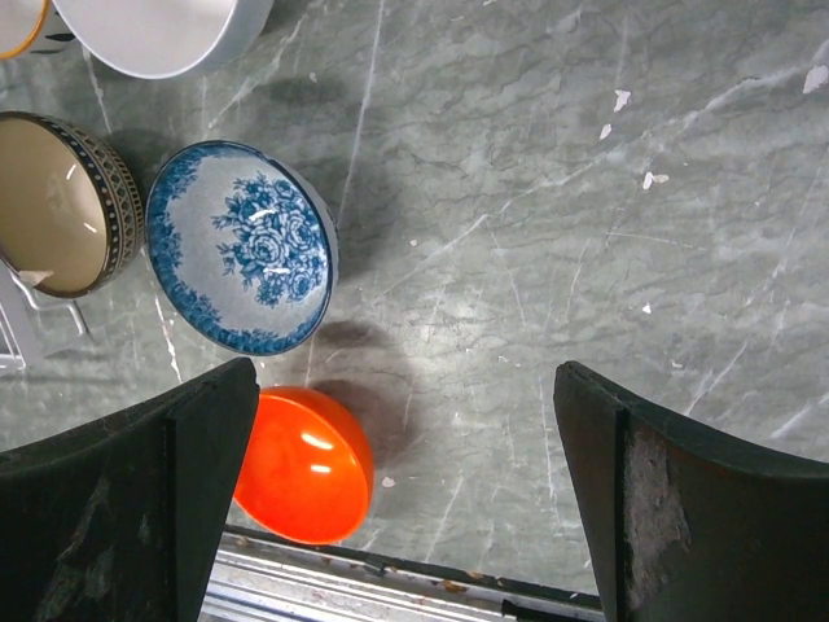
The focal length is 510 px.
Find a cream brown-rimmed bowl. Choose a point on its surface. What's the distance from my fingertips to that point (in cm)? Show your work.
Where the fingertips would meet: pixel (413, 365), depth ≈ 14.9 cm
Cream brown-rimmed bowl: pixel (70, 201), depth ≈ 35.2 cm
Ahead = object depth - fingertip depth = 35.2 - 14.9 = 20.3 cm
Right of the fingertips ≈ -24.4 cm
Down from the fingertips ≈ -9.1 cm
Straight-line distance = sqrt(ahead^2 + right^2 + down^2) = sqrt(20.3^2 + (-24.4)^2 + (-9.1)^2) = 33.0 cm
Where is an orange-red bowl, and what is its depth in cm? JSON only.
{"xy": [306, 478], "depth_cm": 36.2}
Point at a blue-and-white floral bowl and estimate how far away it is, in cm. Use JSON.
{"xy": [240, 232], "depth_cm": 32.1}
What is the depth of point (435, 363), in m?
0.33
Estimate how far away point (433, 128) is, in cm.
27.5
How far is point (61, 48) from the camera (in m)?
0.30
